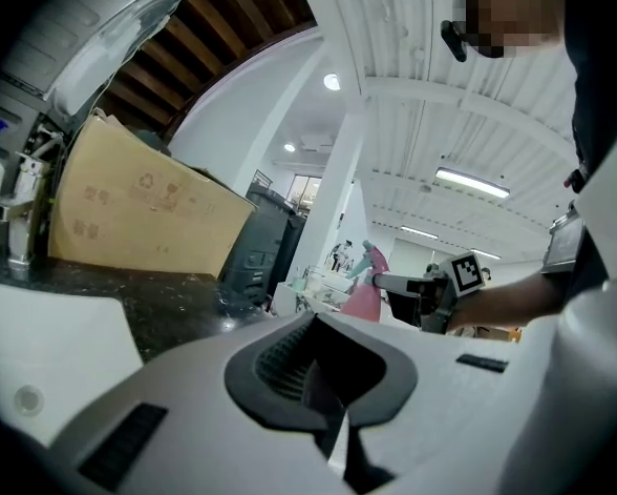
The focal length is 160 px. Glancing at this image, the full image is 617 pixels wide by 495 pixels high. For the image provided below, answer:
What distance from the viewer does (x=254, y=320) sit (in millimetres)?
335

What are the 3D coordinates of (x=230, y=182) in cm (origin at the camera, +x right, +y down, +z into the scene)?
(-37.3, -30.4, 67.6)

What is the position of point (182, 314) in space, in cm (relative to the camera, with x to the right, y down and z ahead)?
(-23.4, 12.7, 24.1)

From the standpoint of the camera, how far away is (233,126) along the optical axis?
77.5cm

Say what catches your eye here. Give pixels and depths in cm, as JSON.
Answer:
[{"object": "spray bottle", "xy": [366, 291], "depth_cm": 27.5}]

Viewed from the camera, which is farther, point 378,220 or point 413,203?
point 378,220

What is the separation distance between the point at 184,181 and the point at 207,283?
283 millimetres

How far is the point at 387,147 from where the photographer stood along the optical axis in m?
2.094

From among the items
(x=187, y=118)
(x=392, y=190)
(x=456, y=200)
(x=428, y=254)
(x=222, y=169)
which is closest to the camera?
(x=222, y=169)

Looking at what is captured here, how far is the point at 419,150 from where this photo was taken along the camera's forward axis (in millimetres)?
1839

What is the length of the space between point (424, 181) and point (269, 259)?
3.151 m

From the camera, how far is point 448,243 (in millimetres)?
3609

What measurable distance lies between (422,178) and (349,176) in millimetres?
2097

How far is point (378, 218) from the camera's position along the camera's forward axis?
4.396 m

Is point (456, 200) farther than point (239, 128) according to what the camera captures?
Yes

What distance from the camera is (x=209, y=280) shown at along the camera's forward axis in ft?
1.445

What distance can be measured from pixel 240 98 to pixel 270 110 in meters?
0.498

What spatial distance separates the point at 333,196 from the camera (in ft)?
4.608
